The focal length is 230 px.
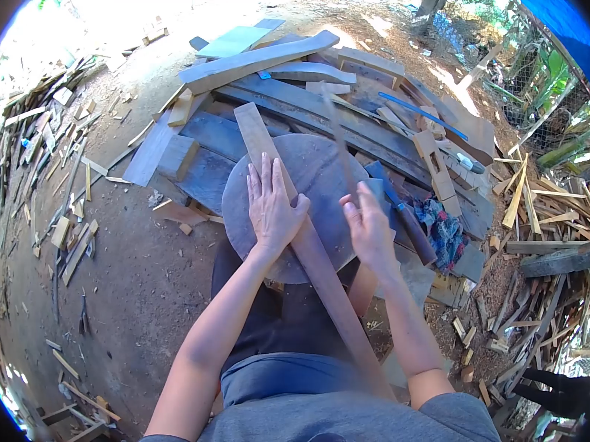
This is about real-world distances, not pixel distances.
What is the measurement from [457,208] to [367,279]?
29.0 centimetres

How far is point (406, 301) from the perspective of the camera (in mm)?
289

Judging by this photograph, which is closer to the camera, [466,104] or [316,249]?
[316,249]

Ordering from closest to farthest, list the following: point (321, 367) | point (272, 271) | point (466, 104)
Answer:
point (321, 367) < point (272, 271) < point (466, 104)

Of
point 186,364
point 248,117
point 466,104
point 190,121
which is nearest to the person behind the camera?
point 186,364

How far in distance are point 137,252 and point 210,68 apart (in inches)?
42.66

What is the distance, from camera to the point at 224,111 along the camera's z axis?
21.38 inches

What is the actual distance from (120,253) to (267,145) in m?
1.235

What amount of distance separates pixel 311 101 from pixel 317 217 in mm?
310

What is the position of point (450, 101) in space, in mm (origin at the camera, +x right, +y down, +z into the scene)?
(511, -398, 543)

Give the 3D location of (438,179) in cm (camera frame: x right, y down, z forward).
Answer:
(33.2, -9.8, 44.1)

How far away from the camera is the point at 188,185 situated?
469mm

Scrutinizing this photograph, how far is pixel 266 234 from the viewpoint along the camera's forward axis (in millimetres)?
360

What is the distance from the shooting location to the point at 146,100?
4.361 ft

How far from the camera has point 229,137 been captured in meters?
0.485

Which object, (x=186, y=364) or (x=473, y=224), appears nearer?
(x=186, y=364)

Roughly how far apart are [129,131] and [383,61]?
5.644 ft

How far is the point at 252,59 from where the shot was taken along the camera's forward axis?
1.676 ft

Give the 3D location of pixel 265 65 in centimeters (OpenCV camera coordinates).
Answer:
(-8.6, -44.0, 52.8)

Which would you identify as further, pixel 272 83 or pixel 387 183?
pixel 272 83

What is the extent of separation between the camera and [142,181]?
447 millimetres

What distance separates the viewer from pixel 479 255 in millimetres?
443

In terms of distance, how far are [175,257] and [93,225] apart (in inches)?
27.12
